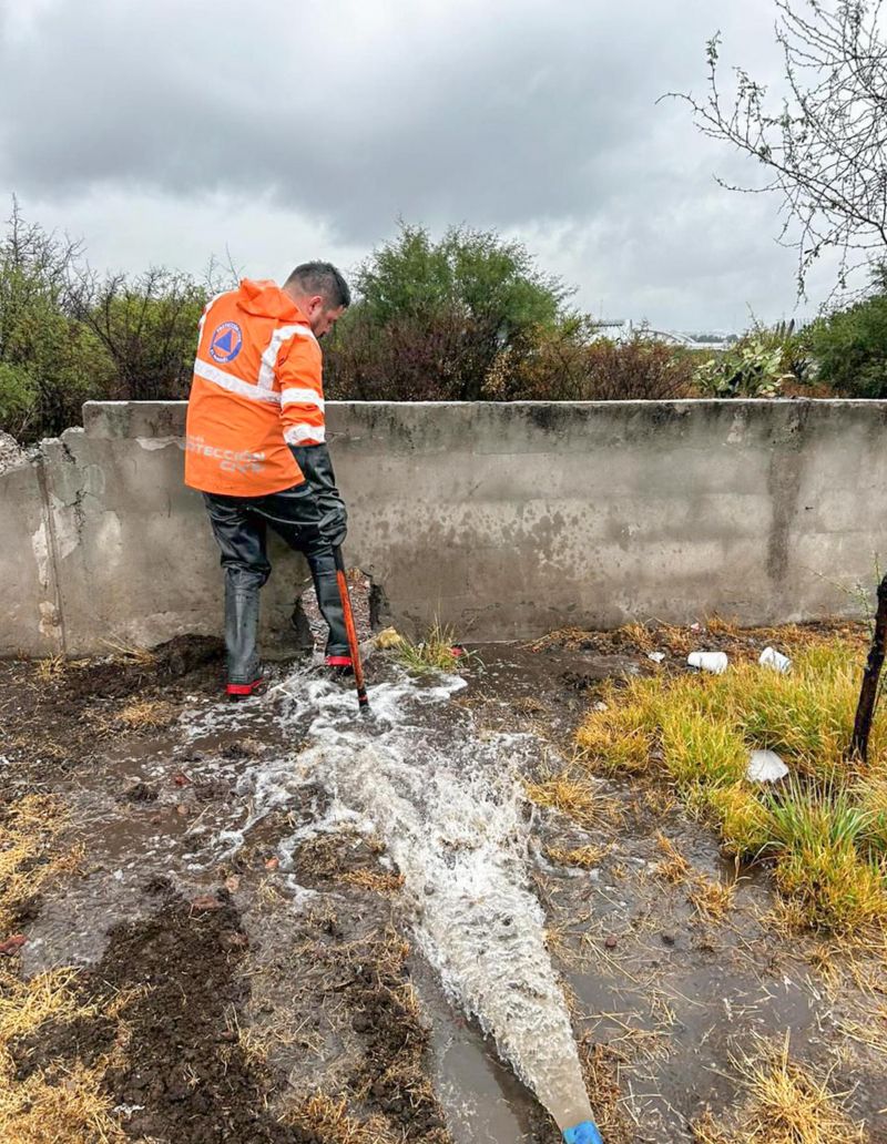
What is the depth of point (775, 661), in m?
4.285
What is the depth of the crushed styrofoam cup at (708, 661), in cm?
434.4
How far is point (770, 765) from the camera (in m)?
3.307
